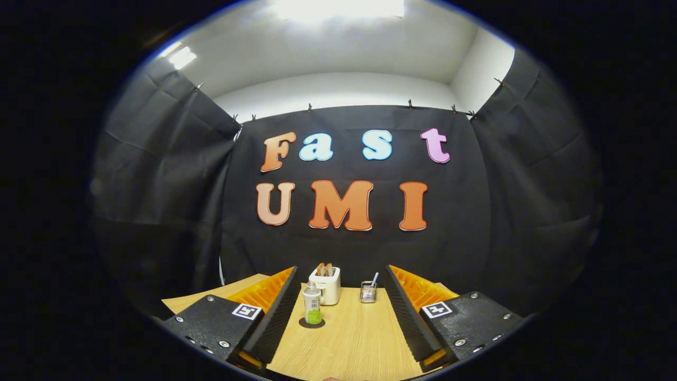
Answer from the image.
Find the juice bottle. Give the pixel, then the depth in inches.
(312, 302), 17.4 inches

Along the viewing direction, how far away is the white toaster?
23.7 inches.

Between the dark coaster and the spot at (478, 136), which is further from where the shot was taken?
The spot at (478, 136).

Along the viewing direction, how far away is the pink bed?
Not in view.

Let me know the depth of the spot at (206, 180).
40.6 inches.

